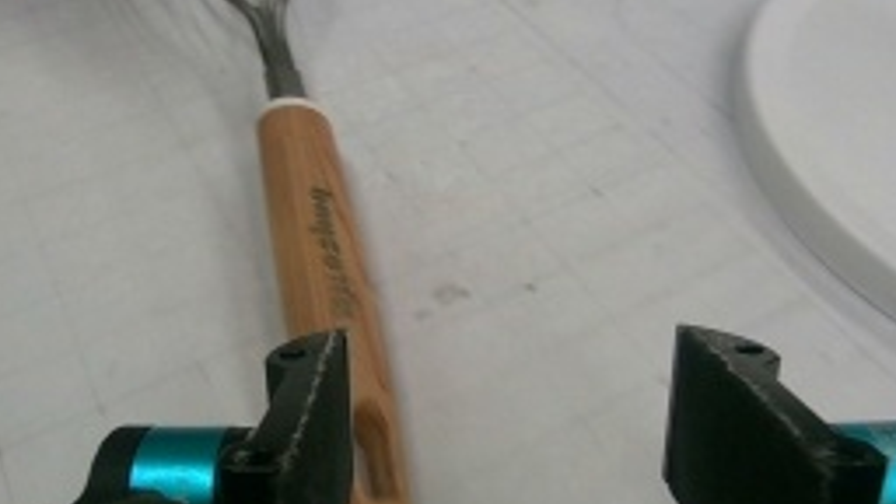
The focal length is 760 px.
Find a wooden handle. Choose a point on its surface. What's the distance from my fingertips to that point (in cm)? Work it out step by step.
Where the fingertips would meet: pixel (493, 404), depth: about 11.2 cm
Wooden handle: pixel (327, 299), depth: about 16.9 cm
Forward = object depth - fingertip depth = 16.9 - 11.2 = 5.7 cm
Right of the fingertips: about -3.2 cm
Down from the fingertips: about -2.0 cm
Distance = sqrt(forward^2 + right^2 + down^2) = sqrt(5.7^2 + (-3.2)^2 + (-2.0)^2) = 6.8 cm
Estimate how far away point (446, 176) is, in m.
0.220
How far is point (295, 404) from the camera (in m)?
0.084
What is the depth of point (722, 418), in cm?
9.2
